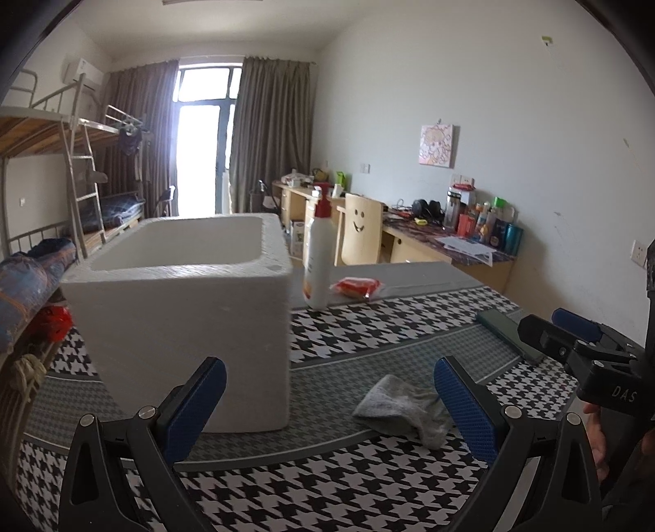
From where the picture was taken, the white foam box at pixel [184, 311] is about 12.9 centimetres away.
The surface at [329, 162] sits 291.3 centimetres from the camera.
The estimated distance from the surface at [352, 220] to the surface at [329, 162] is 197.1 centimetres.
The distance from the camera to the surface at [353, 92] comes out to 214.3 centimetres.
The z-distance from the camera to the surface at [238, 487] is 14.5 centimetres.
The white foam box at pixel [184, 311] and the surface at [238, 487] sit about 15.0 centimetres from each other.
